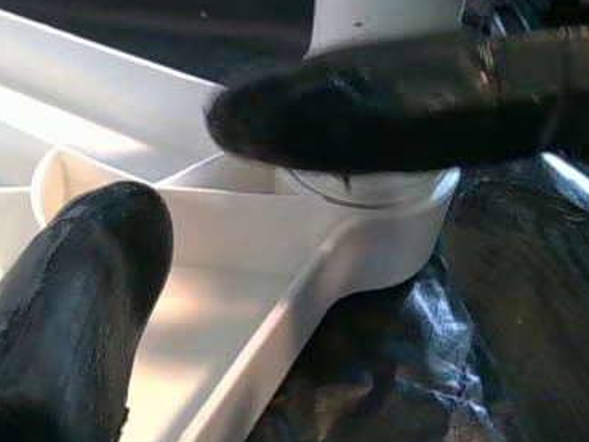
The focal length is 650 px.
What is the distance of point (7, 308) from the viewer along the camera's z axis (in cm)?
6.4

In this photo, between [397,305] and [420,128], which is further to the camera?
[397,305]

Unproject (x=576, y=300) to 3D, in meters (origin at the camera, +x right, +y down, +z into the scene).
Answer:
(0.029, 0.008, 0.070)

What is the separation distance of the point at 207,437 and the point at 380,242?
0.068 meters

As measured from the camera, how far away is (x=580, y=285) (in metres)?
0.070

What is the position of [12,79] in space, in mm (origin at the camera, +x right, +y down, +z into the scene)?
(-105, -53, 233)

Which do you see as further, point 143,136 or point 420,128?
point 143,136

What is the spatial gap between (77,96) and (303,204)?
104mm

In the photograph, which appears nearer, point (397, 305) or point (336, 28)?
point (336, 28)

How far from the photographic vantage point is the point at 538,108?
11.3cm

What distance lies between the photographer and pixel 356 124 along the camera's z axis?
11.2cm

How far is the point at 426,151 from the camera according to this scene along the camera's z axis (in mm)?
115

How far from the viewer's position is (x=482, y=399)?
0.167 metres

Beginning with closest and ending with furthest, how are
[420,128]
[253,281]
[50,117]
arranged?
1. [420,128]
2. [253,281]
3. [50,117]

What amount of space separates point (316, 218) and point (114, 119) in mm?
89

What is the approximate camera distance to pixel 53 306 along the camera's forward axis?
0.065 m

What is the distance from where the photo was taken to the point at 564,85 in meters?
0.113

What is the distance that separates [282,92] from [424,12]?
0.133ft

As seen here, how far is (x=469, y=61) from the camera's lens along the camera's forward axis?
11.2 cm

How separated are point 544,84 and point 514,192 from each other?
0.034 metres

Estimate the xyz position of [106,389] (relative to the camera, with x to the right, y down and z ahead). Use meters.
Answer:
(-0.021, 0.019, 0.074)

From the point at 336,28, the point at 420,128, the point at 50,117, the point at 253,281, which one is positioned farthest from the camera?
the point at 50,117
